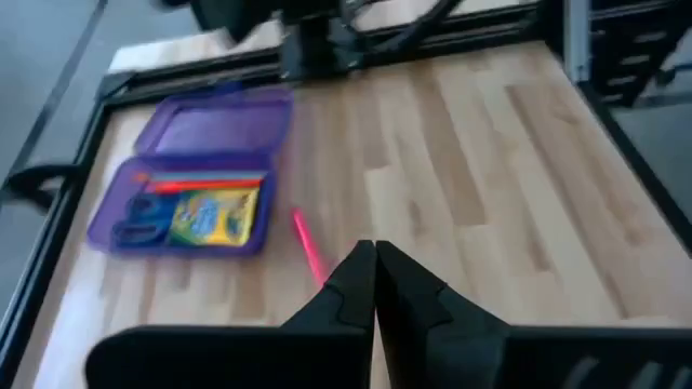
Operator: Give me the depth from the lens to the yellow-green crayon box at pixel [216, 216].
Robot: Roughly 41.5cm.
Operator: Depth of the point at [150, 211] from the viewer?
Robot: I'd estimate 44.3cm.
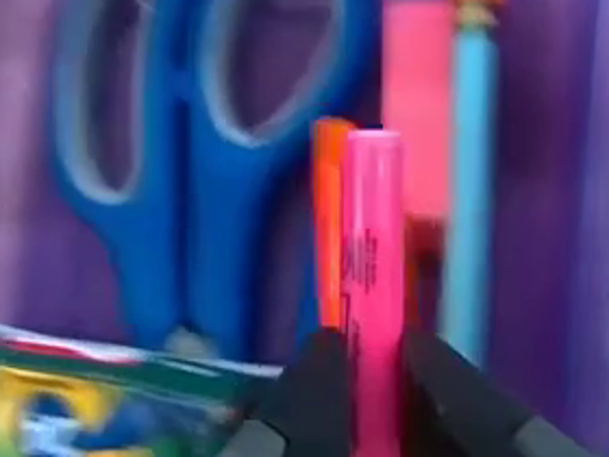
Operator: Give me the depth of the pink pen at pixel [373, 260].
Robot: Roughly 9.9cm.
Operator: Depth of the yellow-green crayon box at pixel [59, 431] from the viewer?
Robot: I'd estimate 14.1cm.
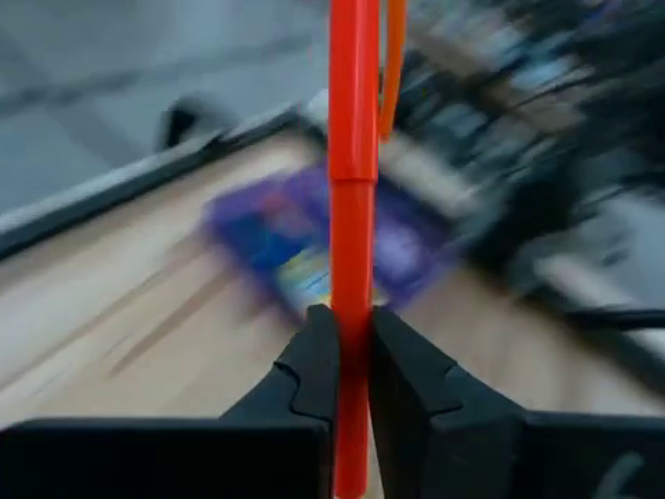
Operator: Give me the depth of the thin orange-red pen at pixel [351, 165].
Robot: Roughly 9.4cm.
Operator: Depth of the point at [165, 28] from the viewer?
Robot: I'd estimate 266.5cm.
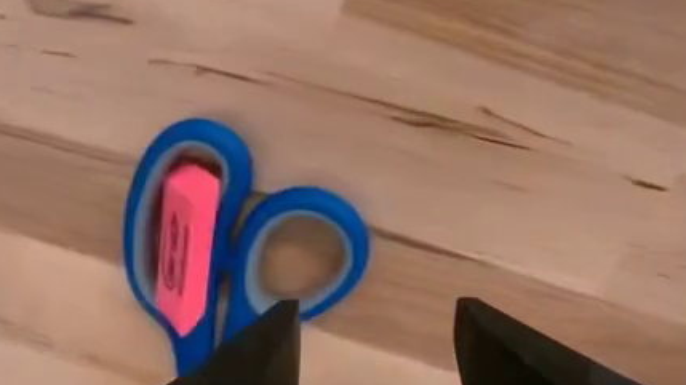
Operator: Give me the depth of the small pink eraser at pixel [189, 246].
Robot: Roughly 15.6cm.
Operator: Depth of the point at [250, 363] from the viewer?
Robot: I'd estimate 7.1cm.
